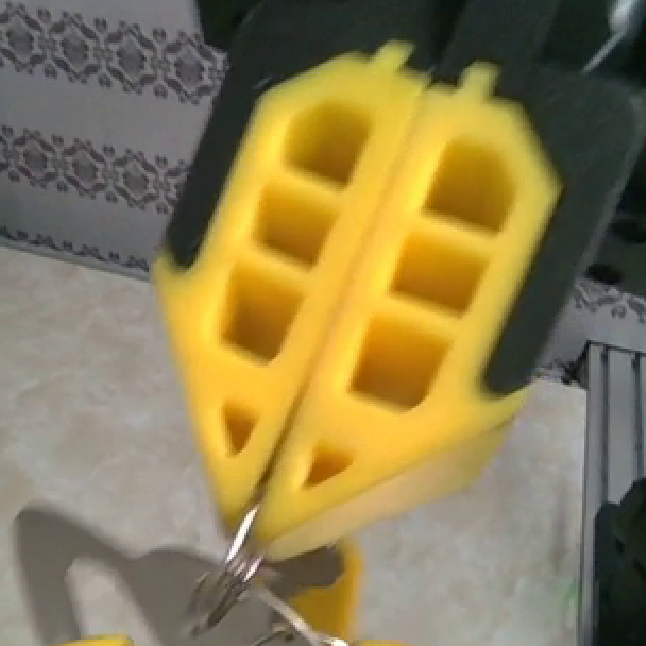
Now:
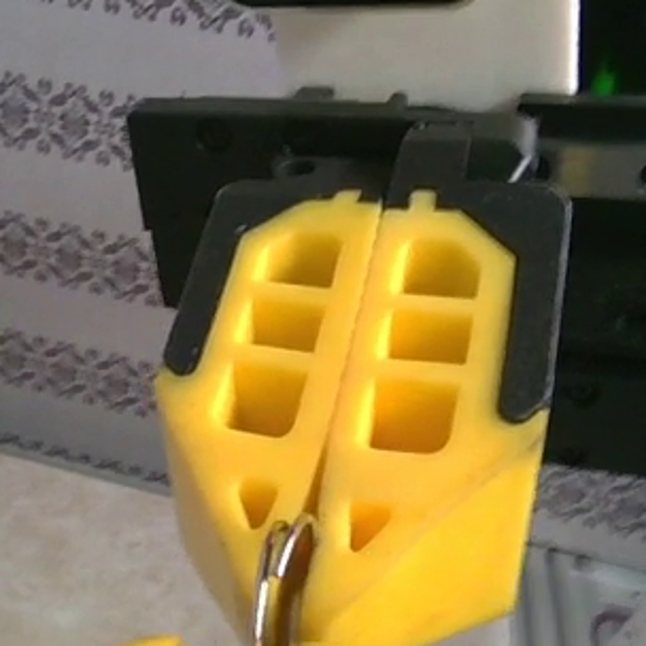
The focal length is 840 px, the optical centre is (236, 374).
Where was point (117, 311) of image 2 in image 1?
[184, 114]
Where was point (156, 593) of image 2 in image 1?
hidden
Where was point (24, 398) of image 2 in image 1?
[99, 209]
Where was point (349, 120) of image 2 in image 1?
moved
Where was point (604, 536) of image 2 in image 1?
out of view
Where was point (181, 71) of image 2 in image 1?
out of view
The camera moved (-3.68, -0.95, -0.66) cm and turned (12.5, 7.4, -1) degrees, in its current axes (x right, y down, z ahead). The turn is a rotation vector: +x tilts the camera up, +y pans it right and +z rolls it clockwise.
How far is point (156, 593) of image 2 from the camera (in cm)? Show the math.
Same point in image 1: hidden, so can't triangulate
Depth ≈ 73.8 cm
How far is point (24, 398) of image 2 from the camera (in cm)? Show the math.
Same point in image 1: (99, 209)
Lens distortion: small
With the camera's turn undone = (99, 209) rotated by (-12.5, -7.4, 1) degrees = (-11, 389)
Disparity in x = -11 - 24 = -35 px
Pixels from centre = -11 - 236 = -247 px
Depth = (focal length * move right - pixels from centre * move ahead) / disparity = (840 * (-3.68) - (-247) * (-0.66)) / (-35) = (-3091.2 - 163.02) / (-35) = -3254.22 / (-35) = 93.0 cm
